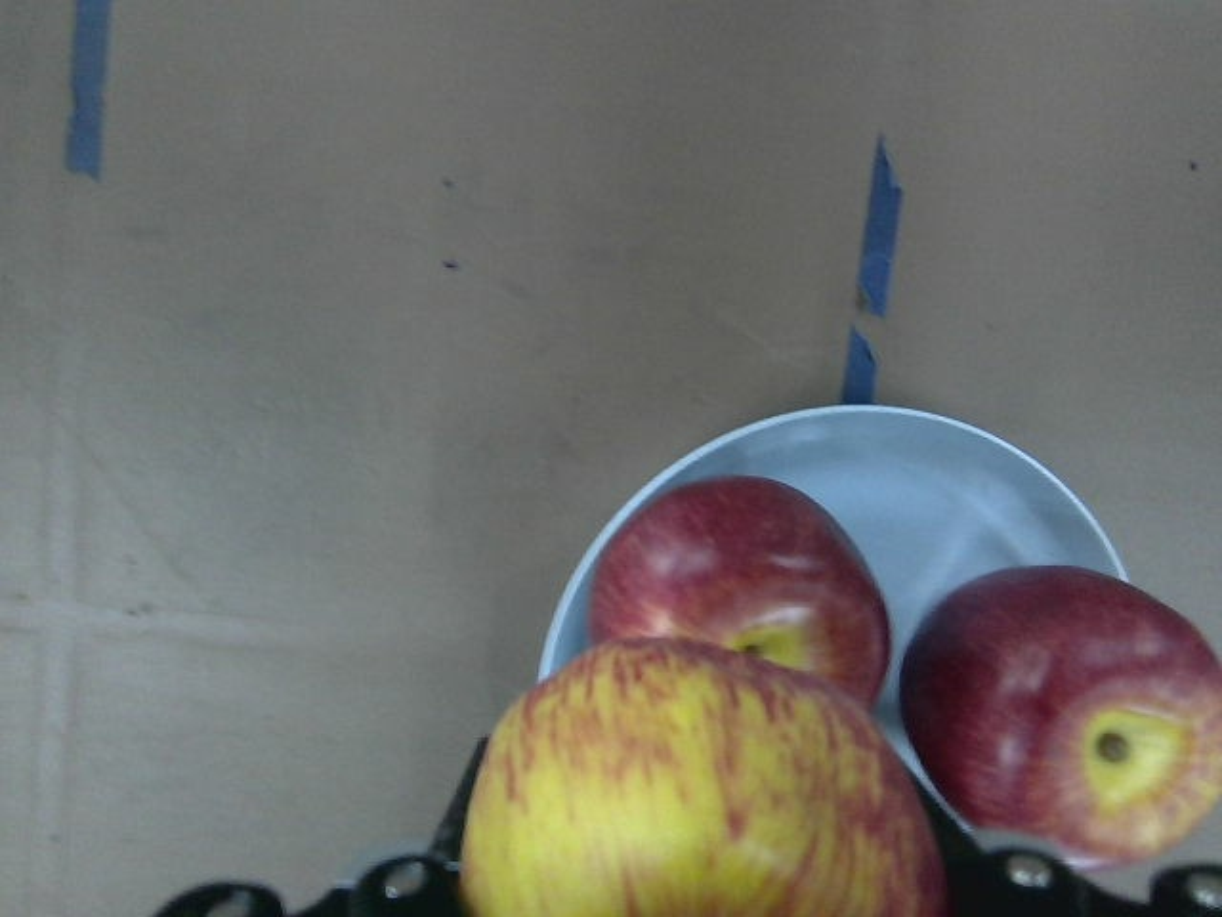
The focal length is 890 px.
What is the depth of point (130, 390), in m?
0.264
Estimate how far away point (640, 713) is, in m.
0.119
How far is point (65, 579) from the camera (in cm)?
27.0
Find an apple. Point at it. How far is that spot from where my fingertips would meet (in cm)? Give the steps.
Where the fingertips would meet: at (680, 780), depth ≈ 16.0 cm
Apple: at (732, 562), depth ≈ 20.6 cm
Ahead = object depth - fingertip depth = 20.6 - 16.0 = 4.6 cm
Right of the fingertips ≈ 1.5 cm
Down from the fingertips ≈ -3.4 cm
Straight-line distance = sqrt(ahead^2 + right^2 + down^2) = sqrt(4.6^2 + 1.5^2 + (-3.4)^2) = 5.9 cm
